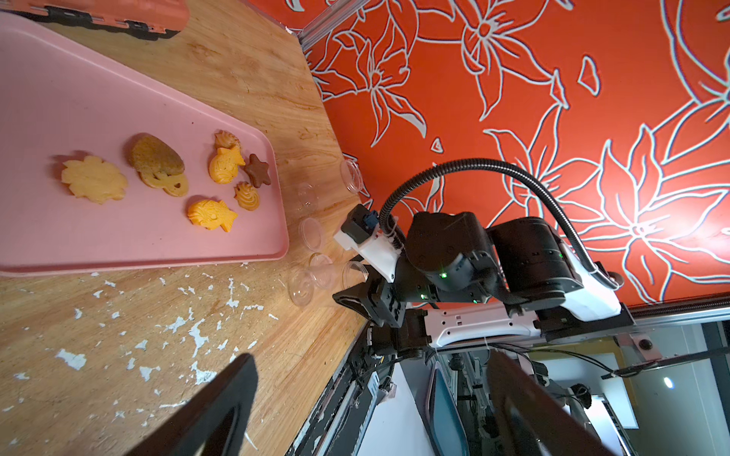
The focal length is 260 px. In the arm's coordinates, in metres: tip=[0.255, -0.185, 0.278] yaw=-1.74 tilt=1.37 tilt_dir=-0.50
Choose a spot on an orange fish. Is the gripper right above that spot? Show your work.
Orange fish: at (209, 214)
Going straight down, the gripper lands at: (84, 414)
Error right in the image ≈ 0.007 m
Error up in the image ≈ 0.193 m
Image right, in the arm's axes = (cos(yaw), sin(yaw)) = (cos(-1.74), sin(-1.74)) = (-0.168, -0.986)
Image up, in the arm's axes = (-sin(yaw), cos(yaw)) = (0.986, -0.168)
Move = error right * image right + error up * image up = 0.007 * (-0.168, -0.986) + 0.193 * (0.986, -0.168) = (0.189, -0.039) m
New position = tip + move = (0.255, -0.185) + (0.189, -0.039) = (0.444, -0.224) m
Distance to move = sqrt(0.189^2 + (-0.039)^2) = 0.193 m
Lined up (within 0.02 m)? 0.193 >= 0.02, so no
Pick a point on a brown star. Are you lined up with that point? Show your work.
Brown star: at (257, 168)
Going straight down, the gripper lands at: (84, 414)
Error right in the image ≈ 0.036 m
Error up in the image ≈ 0.306 m
Image right, in the arm's axes = (cos(yaw), sin(yaw)) = (cos(-1.74), sin(-1.74)) = (-0.168, -0.986)
Image up, in the arm's axes = (-sin(yaw), cos(yaw)) = (0.986, -0.168)
Move = error right * image right + error up * image up = 0.036 * (-0.168, -0.986) + 0.306 * (0.986, -0.168) = (0.296, -0.087) m
New position = tip + move = (0.255, -0.185) + (0.296, -0.087) = (0.551, -0.272) m
Distance to move = sqrt(0.296^2 + (-0.087)^2) = 0.309 m
Lined up (within 0.02 m)? 0.309 >= 0.02, so no
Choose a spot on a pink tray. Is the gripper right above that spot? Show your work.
Pink tray: at (77, 103)
Going straight down, the gripper lands at: (84, 414)
Error right in the image ≈ -0.141 m
Error up in the image ≈ 0.224 m
Image right, in the arm's axes = (cos(yaw), sin(yaw)) = (cos(-1.74), sin(-1.74)) = (-0.168, -0.986)
Image up, in the arm's axes = (-sin(yaw), cos(yaw)) = (0.986, -0.168)
Move = error right * image right + error up * image up = -0.141 * (-0.168, -0.986) + 0.224 * (0.986, -0.168) = (0.245, 0.101) m
New position = tip + move = (0.255, -0.185) + (0.245, 0.101) = (0.500, -0.084) m
Distance to move = sqrt(0.245^2 + 0.101^2) = 0.265 m
Lined up (within 0.02 m)? 0.265 >= 0.02, so no
